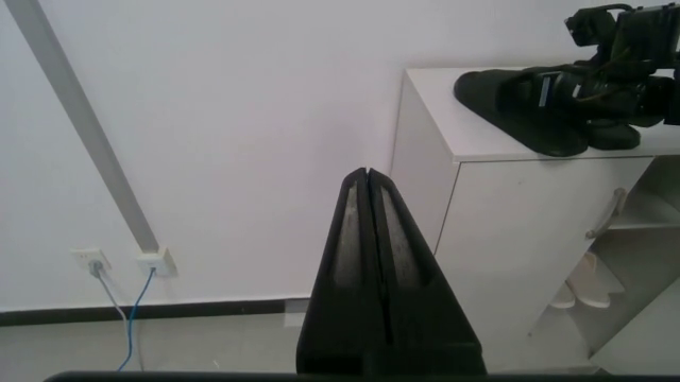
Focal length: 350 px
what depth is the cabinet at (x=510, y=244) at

Approximately 56.4 cm

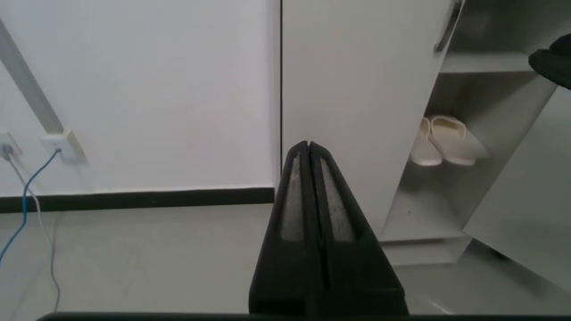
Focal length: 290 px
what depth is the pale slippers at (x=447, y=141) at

Approximately 77.0 cm

